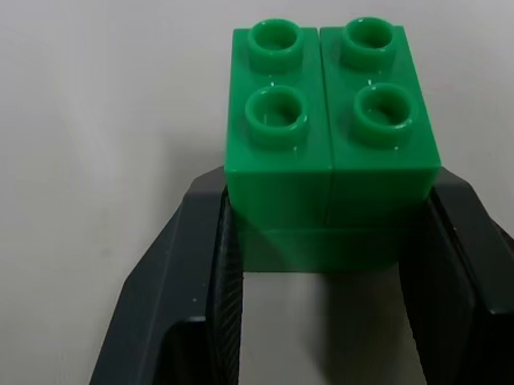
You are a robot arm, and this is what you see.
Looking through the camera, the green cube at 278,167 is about 70 millimetres away.
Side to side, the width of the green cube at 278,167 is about 16 millimetres.
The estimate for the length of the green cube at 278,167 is 38 millimetres.
